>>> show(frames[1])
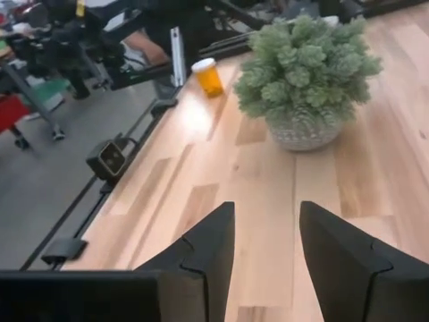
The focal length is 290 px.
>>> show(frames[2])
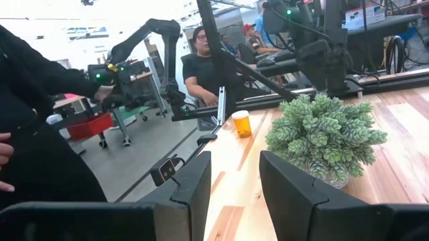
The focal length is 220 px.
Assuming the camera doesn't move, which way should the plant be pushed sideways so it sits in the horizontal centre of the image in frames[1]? Left
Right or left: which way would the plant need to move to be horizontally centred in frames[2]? Left
